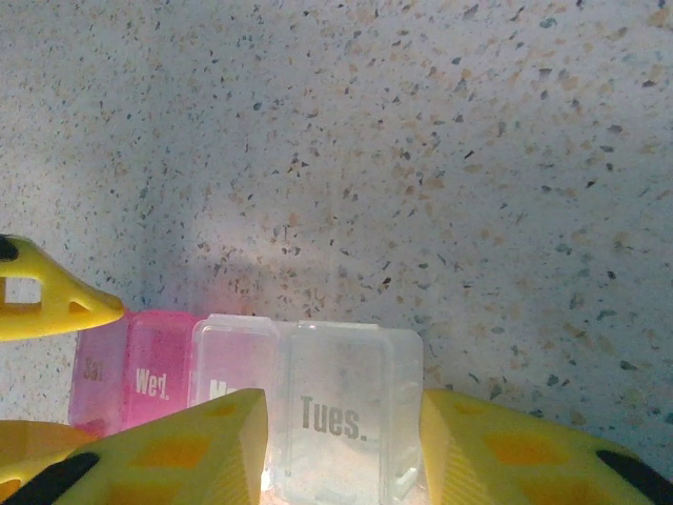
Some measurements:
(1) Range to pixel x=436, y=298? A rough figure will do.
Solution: about 10 cm
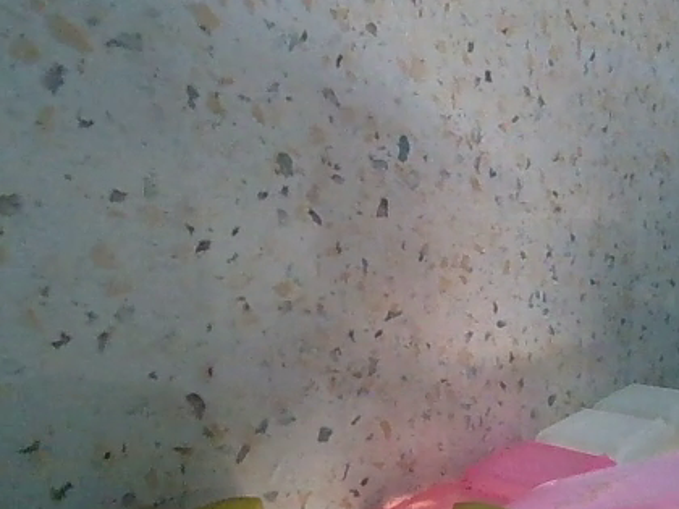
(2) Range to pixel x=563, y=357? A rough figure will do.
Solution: about 16 cm
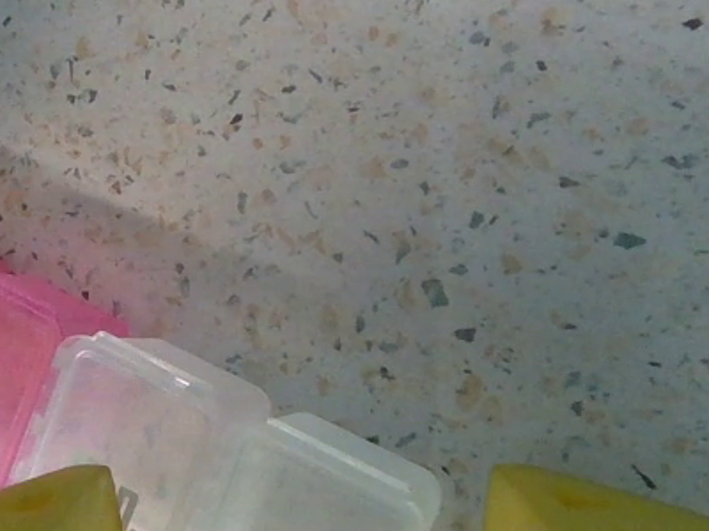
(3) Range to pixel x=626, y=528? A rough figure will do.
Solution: about 7 cm
